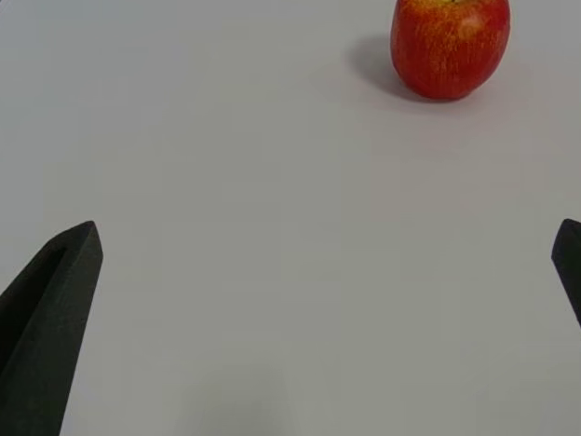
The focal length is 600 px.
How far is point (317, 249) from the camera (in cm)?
33.5
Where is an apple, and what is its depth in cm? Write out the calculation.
Pixel: (449, 36)
Endpoints: (390, 34), (508, 34)
Apparent span = 508 - 390 = 118 px
True span ≈ 7.6 cm
Distance from the camera = focal length * true span / apparent span = 600 * 7.6 / 118 = 38.6 cm
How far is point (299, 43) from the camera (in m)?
0.47
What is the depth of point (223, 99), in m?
0.42
